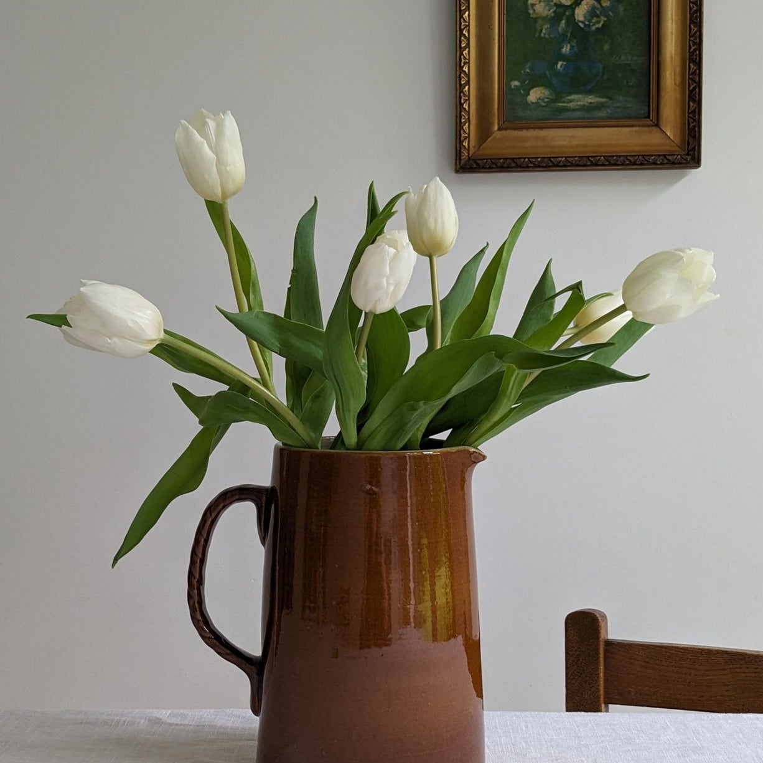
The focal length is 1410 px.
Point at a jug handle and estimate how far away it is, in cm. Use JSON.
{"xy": [200, 581], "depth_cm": 99.7}
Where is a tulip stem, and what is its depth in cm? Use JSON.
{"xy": [243, 299], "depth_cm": 97.0}
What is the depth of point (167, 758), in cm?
103.1
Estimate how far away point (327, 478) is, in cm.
93.3
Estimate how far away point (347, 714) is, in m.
0.928
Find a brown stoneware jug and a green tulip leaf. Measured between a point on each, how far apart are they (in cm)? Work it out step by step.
Brown stoneware jug: pixel (361, 627), depth ≈ 92.6 cm
Green tulip leaf: pixel (347, 335), depth ≈ 89.1 cm
Difference across the image ≈ 18.8 cm
Depth difference = 92.6 - 89.1 = 3.5 cm
Distance = √(difference across the image² + depth difference²) = √(18.8² + 3.5²) = 19.1 cm
